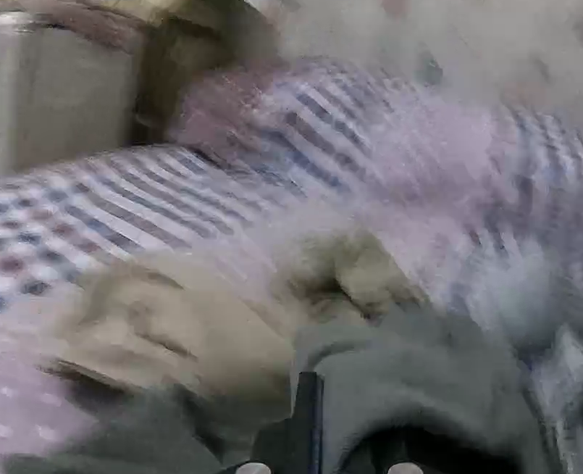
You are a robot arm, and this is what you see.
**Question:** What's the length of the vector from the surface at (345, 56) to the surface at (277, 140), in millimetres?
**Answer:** 668mm

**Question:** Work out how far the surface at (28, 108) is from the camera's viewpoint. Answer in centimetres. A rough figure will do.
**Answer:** 86cm

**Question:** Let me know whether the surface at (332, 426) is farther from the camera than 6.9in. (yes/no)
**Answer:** no

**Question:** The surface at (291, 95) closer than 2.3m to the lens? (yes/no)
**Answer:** yes

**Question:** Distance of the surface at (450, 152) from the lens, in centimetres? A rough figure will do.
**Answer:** 79cm

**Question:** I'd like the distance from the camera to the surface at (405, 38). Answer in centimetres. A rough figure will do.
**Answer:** 125cm

